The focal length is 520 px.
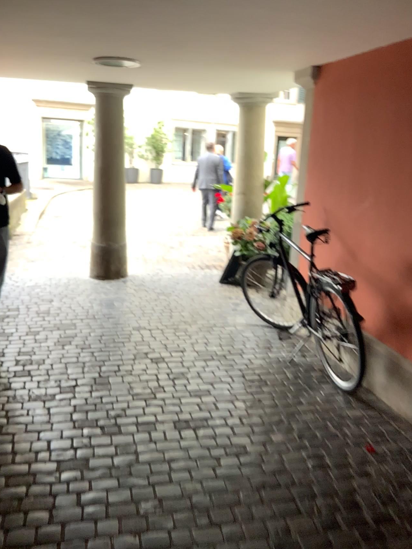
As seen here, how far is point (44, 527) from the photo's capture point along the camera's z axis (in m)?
2.00

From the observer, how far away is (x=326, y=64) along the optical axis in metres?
3.94

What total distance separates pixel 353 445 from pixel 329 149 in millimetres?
2229

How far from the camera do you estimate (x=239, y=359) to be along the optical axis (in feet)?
12.4

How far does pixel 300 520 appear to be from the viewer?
6.98 feet

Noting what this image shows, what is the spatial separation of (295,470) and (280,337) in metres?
1.90

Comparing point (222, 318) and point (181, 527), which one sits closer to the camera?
point (181, 527)

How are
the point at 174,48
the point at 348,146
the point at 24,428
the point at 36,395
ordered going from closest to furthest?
the point at 24,428, the point at 36,395, the point at 174,48, the point at 348,146

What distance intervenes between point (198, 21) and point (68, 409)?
86.6 inches

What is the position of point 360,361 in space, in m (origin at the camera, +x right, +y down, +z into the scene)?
(0.89, 0.50, 3.00)

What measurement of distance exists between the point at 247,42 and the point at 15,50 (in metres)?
1.84

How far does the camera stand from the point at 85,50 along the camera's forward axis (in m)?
3.72

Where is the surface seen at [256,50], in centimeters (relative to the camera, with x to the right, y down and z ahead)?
(33, -146, 333)

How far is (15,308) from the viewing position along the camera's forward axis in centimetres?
463

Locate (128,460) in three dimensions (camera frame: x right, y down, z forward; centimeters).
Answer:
(-37, 88, 248)

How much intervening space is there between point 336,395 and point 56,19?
108 inches

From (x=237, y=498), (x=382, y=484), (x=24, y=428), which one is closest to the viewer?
(x=237, y=498)

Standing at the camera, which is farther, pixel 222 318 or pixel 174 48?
pixel 222 318

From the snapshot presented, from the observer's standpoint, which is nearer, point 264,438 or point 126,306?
point 264,438

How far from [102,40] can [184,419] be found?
94.5 inches

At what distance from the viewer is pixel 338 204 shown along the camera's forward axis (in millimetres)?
3830

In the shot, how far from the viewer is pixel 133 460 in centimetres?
248

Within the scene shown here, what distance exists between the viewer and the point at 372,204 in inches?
132
